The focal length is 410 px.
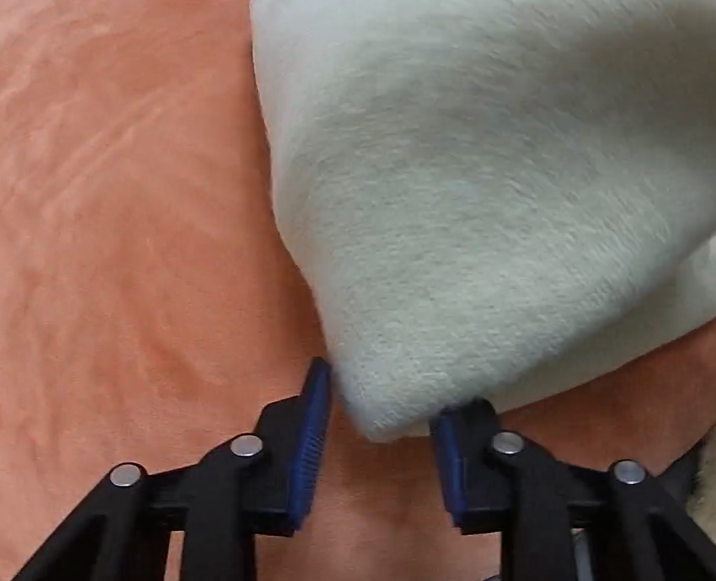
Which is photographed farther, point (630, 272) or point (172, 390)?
point (172, 390)

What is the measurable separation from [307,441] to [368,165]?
7.0cm

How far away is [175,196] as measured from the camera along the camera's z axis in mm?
195

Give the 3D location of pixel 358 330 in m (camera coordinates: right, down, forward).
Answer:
(0.000, 0.010, 0.107)

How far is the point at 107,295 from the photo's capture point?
6.57 inches

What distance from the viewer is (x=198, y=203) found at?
194mm

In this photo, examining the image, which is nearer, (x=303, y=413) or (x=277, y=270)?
(x=303, y=413)

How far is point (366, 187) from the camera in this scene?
105 millimetres

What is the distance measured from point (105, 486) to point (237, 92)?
235 mm

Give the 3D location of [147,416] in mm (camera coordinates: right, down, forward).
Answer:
(-81, 50, 140)

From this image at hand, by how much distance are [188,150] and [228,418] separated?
0.487 feet

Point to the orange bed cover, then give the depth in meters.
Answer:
[56,202], 0.184 meters

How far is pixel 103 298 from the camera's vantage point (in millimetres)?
166

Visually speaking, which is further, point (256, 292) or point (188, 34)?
point (188, 34)

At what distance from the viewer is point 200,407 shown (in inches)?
5.73

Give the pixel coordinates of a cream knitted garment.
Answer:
[511, 148]

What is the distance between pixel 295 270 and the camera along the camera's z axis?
0.184 m

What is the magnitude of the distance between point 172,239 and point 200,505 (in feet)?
0.487

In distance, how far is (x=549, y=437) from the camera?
17.0 cm
